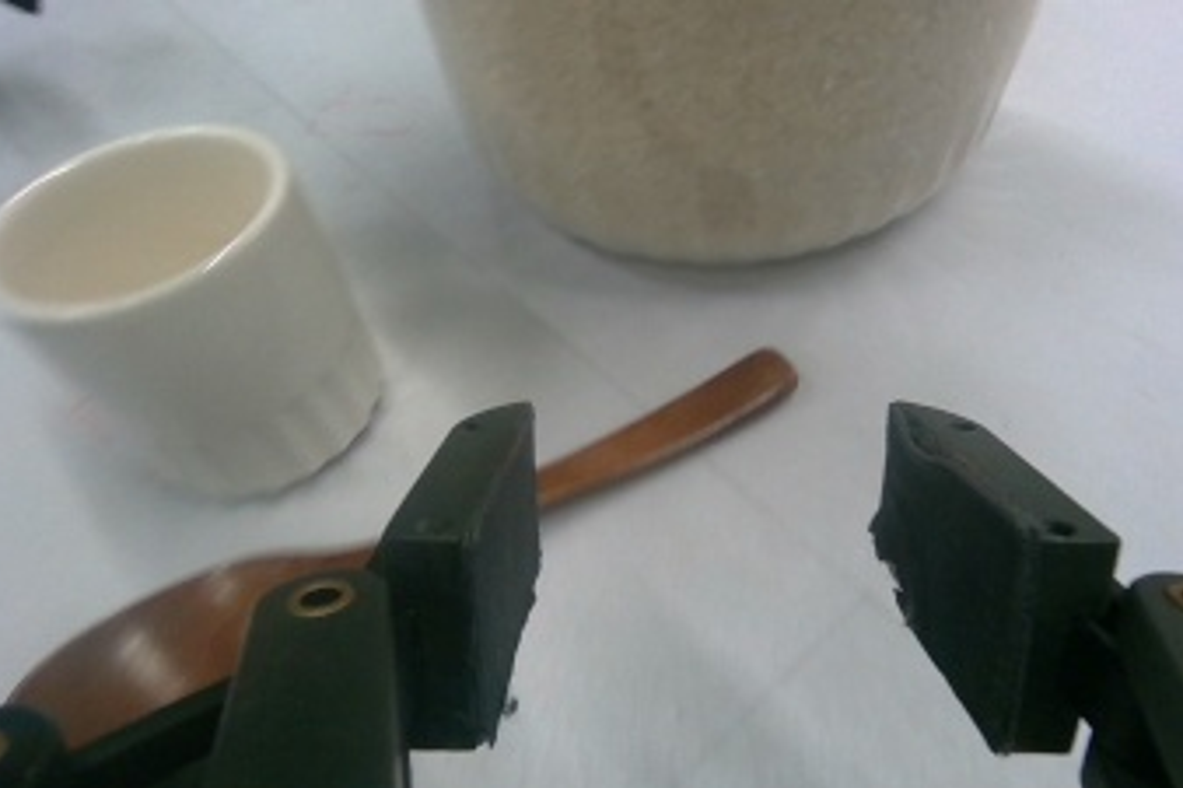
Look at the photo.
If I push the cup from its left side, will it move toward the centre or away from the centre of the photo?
toward the centre

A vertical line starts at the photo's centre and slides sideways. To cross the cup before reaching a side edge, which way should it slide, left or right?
left

